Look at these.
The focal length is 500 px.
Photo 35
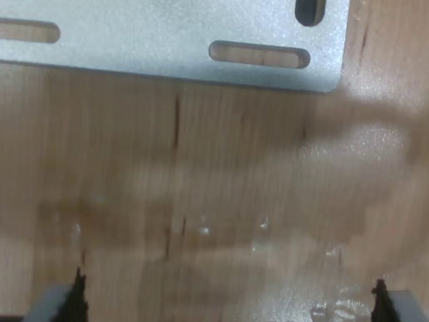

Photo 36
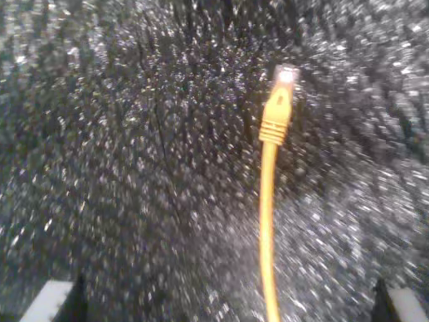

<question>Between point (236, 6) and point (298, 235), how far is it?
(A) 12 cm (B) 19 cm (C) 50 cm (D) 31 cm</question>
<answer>(A)</answer>
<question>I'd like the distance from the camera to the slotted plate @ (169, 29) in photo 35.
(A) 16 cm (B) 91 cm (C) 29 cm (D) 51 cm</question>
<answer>(A)</answer>
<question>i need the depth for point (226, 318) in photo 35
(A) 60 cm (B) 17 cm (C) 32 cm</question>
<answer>(B)</answer>
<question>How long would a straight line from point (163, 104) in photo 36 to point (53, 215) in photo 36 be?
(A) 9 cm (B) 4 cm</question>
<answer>(A)</answer>
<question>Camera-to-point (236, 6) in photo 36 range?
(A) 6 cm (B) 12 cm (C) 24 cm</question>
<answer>(C)</answer>
